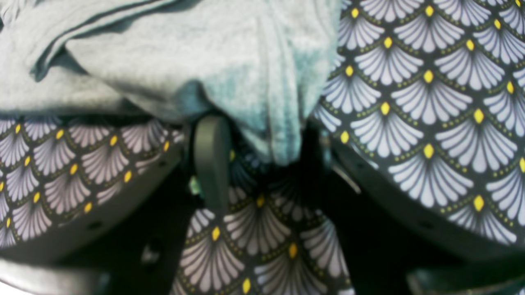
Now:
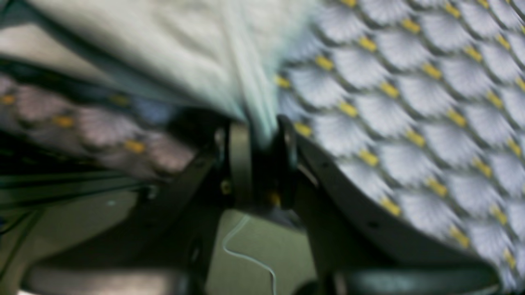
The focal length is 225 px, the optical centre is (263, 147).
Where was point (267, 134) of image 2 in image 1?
moved
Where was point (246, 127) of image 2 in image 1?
moved
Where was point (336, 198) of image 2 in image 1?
on the gripper
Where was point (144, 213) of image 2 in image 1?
on the gripper
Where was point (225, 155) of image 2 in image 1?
on the gripper
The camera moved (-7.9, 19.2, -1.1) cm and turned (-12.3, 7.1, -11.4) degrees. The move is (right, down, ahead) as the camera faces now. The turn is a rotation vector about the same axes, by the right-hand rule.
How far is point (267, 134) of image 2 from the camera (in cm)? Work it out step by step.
Same point in image 1: it moved, so can't triangulate
Depth: about 10.2 cm
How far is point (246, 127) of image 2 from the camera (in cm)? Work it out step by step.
Same point in image 1: it moved, so can't triangulate
Depth: about 9.7 cm
